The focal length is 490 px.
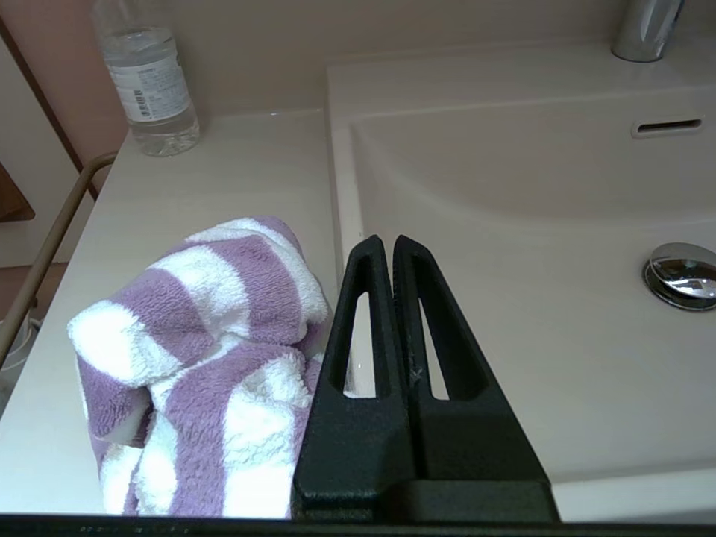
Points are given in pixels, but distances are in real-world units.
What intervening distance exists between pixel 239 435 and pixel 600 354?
11.90 inches

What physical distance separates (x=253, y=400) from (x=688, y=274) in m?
0.398

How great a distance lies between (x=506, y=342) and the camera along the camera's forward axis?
37.8 cm

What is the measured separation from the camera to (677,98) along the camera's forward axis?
44.1 centimetres

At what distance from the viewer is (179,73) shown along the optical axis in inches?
19.90

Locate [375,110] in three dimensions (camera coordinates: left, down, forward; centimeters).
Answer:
(-1.6, -14.5, 44.8)

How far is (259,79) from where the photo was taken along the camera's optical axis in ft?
1.808

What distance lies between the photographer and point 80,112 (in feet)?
1.921

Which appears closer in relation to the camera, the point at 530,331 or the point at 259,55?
the point at 530,331

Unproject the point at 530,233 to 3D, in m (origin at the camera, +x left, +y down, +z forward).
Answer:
(-0.163, -0.033, 0.463)

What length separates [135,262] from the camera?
0.406 m

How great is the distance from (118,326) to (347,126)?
0.948ft

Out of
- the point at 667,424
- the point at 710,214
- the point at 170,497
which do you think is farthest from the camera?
the point at 710,214

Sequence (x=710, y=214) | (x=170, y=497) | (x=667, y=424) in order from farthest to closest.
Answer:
1. (x=710, y=214)
2. (x=667, y=424)
3. (x=170, y=497)

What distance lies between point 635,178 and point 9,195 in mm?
783

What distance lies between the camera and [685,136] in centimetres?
45.8

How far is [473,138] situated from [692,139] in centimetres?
20.4

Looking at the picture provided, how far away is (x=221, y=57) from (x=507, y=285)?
388 millimetres

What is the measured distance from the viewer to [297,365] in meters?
0.218

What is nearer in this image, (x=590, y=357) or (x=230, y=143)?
(x=590, y=357)

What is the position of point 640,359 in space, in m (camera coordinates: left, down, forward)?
(-0.213, 0.069, 0.369)

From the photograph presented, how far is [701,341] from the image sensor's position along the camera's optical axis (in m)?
0.379
